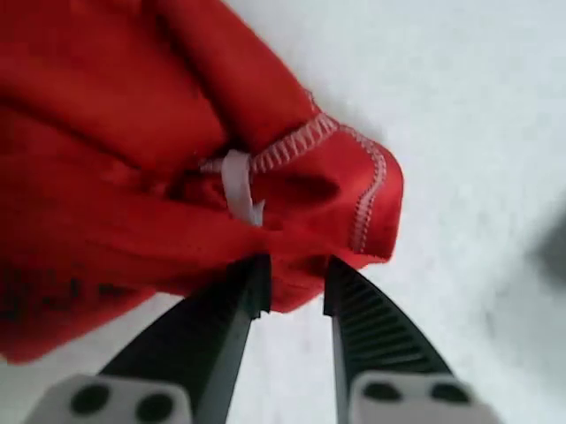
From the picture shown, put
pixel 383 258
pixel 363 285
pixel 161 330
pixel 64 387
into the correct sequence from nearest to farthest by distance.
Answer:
pixel 64 387
pixel 161 330
pixel 363 285
pixel 383 258

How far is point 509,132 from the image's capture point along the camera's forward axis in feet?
0.51

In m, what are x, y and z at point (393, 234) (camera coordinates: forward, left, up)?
(0.144, -0.041, -0.010)

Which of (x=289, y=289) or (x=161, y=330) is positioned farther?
(x=289, y=289)

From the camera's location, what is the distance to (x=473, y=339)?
0.17m

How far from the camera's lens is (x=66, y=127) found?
0.392 feet

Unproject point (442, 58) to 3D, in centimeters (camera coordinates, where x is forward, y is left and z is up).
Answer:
(15.1, -6.1, 5.5)

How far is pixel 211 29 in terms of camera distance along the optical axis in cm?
11.2

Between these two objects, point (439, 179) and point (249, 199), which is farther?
point (439, 179)

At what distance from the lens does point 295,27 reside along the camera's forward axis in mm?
149

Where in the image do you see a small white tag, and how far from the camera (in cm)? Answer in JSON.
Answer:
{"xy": [236, 187], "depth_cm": 12.7}

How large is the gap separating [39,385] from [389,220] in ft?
0.53

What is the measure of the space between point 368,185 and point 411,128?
1.54 inches

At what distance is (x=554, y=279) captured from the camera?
0.17 meters

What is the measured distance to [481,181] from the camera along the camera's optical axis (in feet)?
0.52

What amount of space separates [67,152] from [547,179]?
173mm

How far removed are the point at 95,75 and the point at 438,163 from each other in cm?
12.4

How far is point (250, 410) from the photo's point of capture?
17.4 cm
